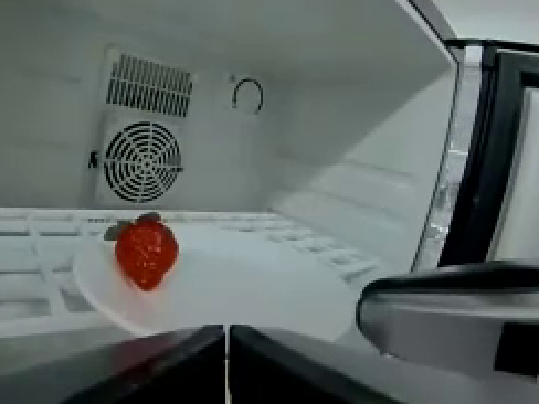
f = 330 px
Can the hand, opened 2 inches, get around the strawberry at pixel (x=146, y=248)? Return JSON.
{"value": true}
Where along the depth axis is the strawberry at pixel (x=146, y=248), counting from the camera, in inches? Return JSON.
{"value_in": 6.4}
